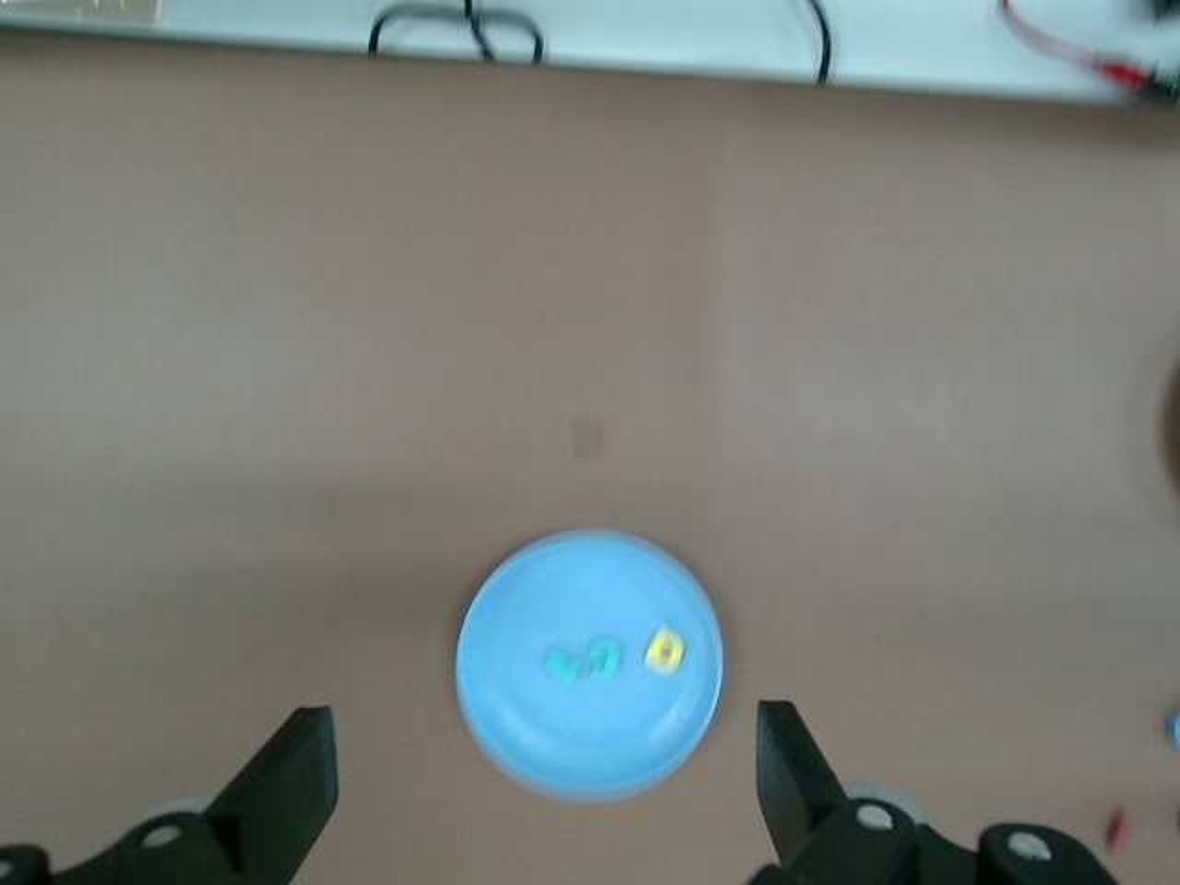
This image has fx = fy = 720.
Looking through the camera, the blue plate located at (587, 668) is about 22 in away.
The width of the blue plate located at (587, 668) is 8 in.
